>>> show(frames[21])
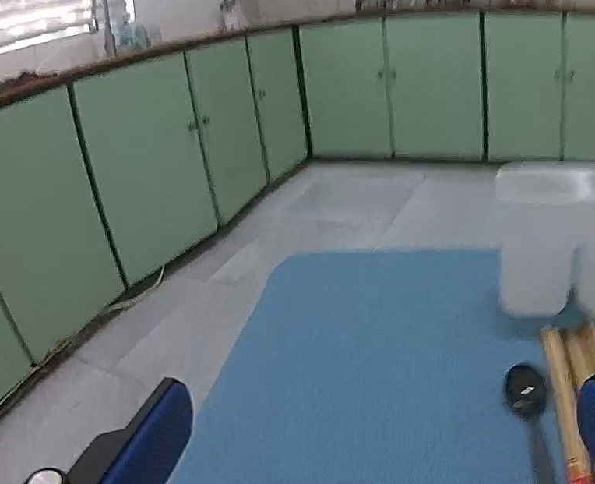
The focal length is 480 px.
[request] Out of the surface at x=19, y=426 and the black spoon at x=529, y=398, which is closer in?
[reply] the black spoon at x=529, y=398
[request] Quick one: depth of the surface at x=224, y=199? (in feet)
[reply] around 6.3 feet
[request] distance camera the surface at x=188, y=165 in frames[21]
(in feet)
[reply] around 5.6 feet
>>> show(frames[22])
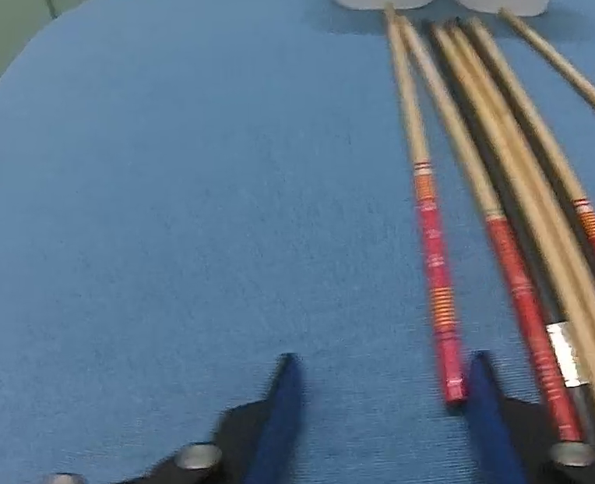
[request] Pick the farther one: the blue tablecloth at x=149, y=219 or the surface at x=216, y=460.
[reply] the blue tablecloth at x=149, y=219
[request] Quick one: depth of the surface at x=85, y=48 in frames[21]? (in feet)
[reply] around 6.0 feet
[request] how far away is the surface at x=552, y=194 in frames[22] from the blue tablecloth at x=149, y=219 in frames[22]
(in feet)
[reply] around 0.5 feet
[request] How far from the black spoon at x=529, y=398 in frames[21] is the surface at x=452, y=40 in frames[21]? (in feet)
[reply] around 6.6 feet
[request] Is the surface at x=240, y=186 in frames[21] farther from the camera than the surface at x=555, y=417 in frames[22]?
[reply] yep
